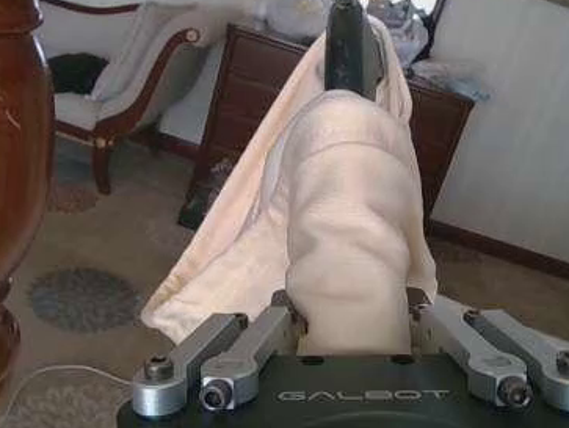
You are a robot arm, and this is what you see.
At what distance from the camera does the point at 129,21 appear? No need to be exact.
3.2 m
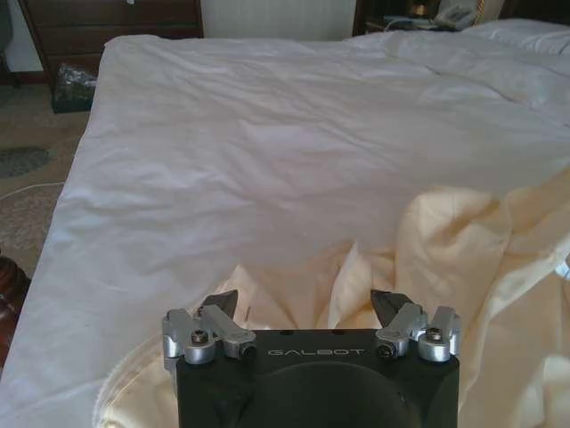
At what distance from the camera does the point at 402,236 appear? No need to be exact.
0.4 m
